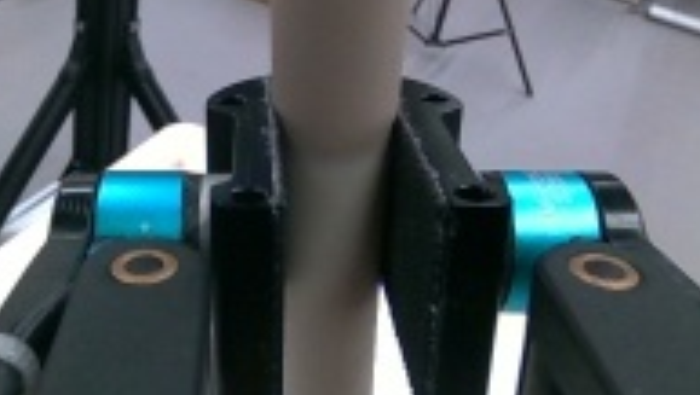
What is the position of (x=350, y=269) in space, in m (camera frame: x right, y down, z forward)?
(0.000, 0.009, 0.101)

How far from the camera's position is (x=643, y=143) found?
2.11 metres

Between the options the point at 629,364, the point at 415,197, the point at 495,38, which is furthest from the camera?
the point at 495,38

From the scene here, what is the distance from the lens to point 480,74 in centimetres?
223.7

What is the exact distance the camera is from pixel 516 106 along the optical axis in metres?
2.13

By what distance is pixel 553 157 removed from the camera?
1963 millimetres

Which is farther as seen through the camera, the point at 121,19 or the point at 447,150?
the point at 121,19

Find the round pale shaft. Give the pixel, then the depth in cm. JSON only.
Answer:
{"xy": [350, 41], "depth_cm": 8.3}

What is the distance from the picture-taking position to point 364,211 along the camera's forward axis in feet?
0.32

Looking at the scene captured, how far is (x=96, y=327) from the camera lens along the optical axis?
0.06 m

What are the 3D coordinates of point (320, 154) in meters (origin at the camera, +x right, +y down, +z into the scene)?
(-0.004, -0.005, 0.092)

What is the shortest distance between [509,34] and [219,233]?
2485 millimetres

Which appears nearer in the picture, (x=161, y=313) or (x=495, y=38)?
(x=161, y=313)

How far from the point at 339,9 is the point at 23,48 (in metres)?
1.96

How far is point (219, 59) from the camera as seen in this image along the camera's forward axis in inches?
79.22

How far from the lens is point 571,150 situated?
6.569 feet

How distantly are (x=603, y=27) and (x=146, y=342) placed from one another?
2.83m

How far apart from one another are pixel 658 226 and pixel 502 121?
0.44m
